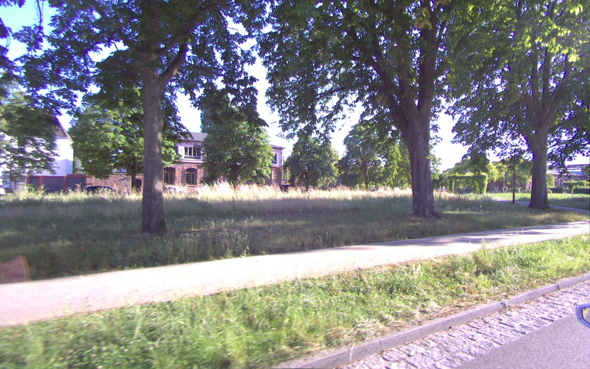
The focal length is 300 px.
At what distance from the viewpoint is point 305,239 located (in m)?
7.38

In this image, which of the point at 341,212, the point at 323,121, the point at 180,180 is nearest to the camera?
the point at 341,212

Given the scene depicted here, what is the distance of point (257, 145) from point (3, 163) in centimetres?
2200

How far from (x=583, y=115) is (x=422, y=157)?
45.2ft

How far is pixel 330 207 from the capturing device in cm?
1497

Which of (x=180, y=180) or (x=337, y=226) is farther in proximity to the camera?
(x=180, y=180)

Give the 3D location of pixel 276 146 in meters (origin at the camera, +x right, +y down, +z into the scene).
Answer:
(-3.47, -6.45, 51.10)

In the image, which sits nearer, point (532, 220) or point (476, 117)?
point (532, 220)

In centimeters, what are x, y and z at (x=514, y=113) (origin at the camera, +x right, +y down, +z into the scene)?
(1108, -359, 1545)

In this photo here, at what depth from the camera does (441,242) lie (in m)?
7.80

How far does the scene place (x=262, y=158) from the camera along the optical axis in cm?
3195

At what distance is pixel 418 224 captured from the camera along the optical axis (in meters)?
9.66

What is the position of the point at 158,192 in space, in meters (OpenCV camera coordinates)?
(-3.33, 0.13, 7.24)

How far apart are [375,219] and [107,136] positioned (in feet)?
76.9

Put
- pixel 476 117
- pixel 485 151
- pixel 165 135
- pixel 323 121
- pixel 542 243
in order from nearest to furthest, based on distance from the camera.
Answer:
pixel 542 243, pixel 165 135, pixel 323 121, pixel 476 117, pixel 485 151

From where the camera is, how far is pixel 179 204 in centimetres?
1190

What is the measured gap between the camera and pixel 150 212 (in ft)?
22.9

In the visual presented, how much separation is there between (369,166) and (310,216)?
31.8m

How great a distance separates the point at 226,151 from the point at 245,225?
27.0 metres

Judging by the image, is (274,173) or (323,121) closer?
(323,121)

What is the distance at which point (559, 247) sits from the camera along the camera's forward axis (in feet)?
23.7

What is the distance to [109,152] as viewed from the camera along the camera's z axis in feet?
83.7

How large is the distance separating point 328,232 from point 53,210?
9317mm
